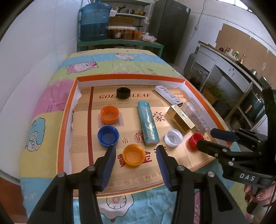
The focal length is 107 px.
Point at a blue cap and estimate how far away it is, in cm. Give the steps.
Location: (107, 136)
Opposite edges: (97, 139), (118, 131)
Span in the image = √((118 − 97)² + (139 − 131)²) = 22 px
True span ≈ 3.0 cm
Distance = focal length × true span / span in the image = 107 × 3.0 / 22 = 14.6 cm
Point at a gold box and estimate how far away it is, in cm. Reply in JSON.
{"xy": [181, 118], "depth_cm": 18.6}
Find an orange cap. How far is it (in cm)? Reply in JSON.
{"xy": [109, 116], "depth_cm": 17.0}
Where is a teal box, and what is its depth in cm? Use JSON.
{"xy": [148, 125], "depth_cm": 16.7}
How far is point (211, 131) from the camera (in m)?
0.168
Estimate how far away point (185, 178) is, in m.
0.061
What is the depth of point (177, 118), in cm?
19.3
